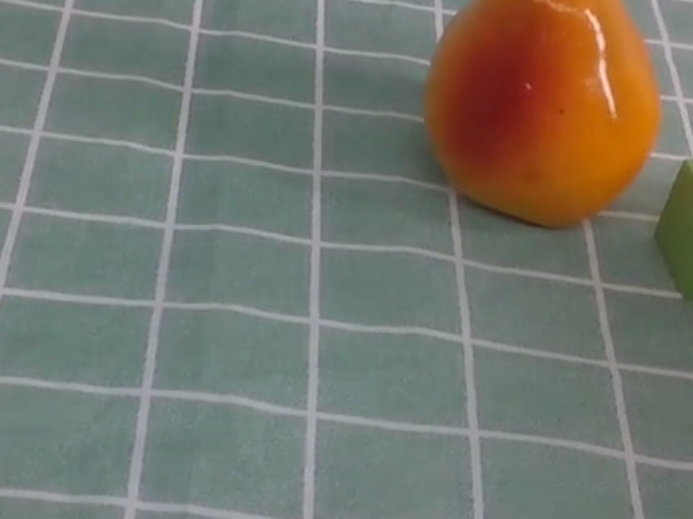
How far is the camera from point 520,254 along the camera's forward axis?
0.49 m

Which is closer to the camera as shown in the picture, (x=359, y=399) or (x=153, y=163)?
(x=359, y=399)

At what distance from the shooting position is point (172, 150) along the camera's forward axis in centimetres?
50.2

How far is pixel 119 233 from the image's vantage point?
0.47m

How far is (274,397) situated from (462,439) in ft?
0.18

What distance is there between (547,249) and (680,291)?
4.6cm

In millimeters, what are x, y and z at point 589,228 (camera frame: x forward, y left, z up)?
(508, -84, 10)

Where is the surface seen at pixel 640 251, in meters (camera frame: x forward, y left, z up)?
(0.503, -0.101, 0.002)

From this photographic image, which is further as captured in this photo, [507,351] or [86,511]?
[507,351]

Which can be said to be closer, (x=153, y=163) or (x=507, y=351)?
(x=507, y=351)

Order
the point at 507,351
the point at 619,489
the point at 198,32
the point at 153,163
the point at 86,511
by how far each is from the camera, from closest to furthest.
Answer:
the point at 86,511 → the point at 619,489 → the point at 507,351 → the point at 153,163 → the point at 198,32

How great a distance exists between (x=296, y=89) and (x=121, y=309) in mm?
140

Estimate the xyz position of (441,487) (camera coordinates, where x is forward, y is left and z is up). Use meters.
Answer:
(0.406, -0.027, -0.064)

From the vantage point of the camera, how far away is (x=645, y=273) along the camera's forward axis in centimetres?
49.5

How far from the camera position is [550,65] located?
0.46 metres

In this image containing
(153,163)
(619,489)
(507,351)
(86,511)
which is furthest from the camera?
(153,163)

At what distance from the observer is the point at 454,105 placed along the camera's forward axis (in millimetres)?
483

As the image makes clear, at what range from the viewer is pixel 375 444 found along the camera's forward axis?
414 millimetres

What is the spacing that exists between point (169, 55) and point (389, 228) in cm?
11.8

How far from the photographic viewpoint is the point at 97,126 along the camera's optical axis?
50.6 centimetres

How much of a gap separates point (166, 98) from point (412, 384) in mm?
155

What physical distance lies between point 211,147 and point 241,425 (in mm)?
131

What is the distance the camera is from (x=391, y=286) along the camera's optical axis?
0.47 m
